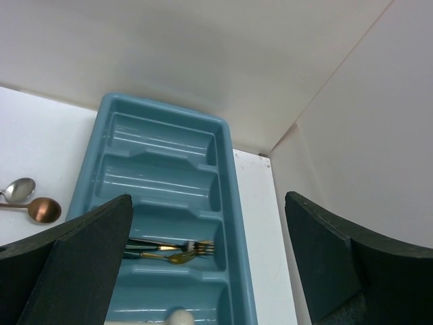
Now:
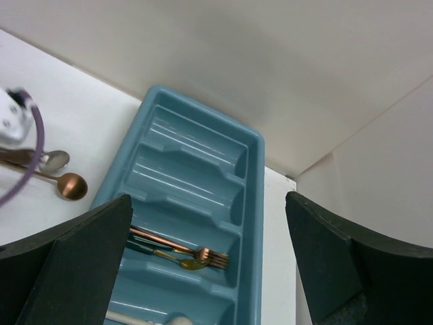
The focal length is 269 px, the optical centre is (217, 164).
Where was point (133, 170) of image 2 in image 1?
[104, 181]
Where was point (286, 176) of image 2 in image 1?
[259, 154]
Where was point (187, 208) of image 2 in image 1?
[163, 205]
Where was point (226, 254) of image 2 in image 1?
[211, 241]
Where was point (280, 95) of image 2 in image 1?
[233, 78]
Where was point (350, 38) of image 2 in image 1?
[284, 9]
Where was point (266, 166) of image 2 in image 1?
[236, 149]
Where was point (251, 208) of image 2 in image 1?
[227, 192]
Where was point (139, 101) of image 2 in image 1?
[95, 112]
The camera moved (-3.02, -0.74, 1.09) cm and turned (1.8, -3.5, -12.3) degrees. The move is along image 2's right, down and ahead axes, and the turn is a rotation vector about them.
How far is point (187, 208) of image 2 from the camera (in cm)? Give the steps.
Same point in image 1: (163, 205)
Lens distortion: small
Corrected for the turn = (163, 205) rotated by (-1.8, 3.5, 12.3) degrees = (171, 202)
Shift in x = 171 − 187 = -16 px
Pixels from centre = 171 − 217 = -46 px
Depth = (focal length × move right − pixels from centre × move ahead) / shift = (269 × (-3.02) − (-46) × 1.09) / (-16) = (-812.38 − (-50.14)) / (-16) = -762.24 / (-16) = 47.6 cm
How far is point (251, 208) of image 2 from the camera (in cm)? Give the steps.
Same point in image 1: (227, 192)
Lens distortion: small
Corrected for the turn = (227, 192) rotated by (-1.8, 3.5, 12.3) degrees = (236, 204)
Shift in x = 236 − 251 = -15 px
Pixels from centre = 236 − 217 = 19 px
Depth = (focal length × move right − pixels from centre × move ahead) / shift = (269 × (-3.02) − 19 × 1.09) / (-15) = (-812.38 − 20.71) / (-15) = -833.09 / (-15) = 55.5 cm
